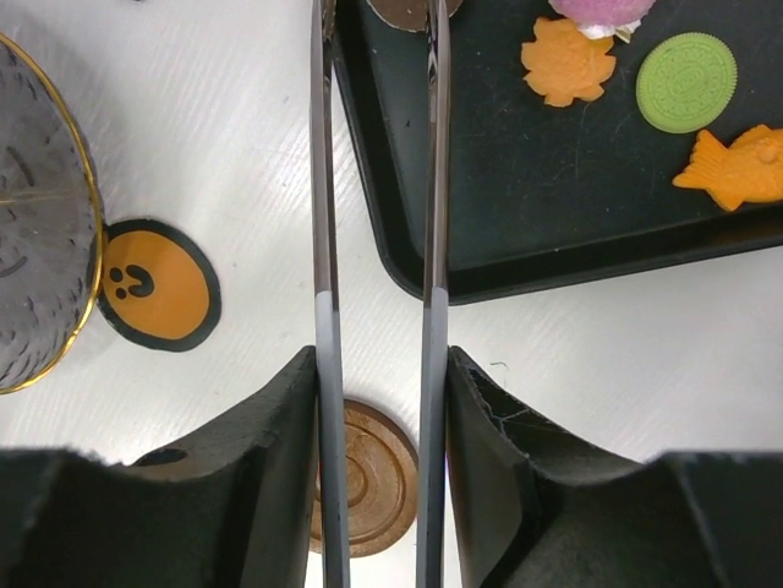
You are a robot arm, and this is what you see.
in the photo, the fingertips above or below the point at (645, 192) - below
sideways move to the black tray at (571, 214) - 10.0 cm to the right
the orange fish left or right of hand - right
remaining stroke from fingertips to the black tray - 12.9 cm
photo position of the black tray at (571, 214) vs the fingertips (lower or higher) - higher
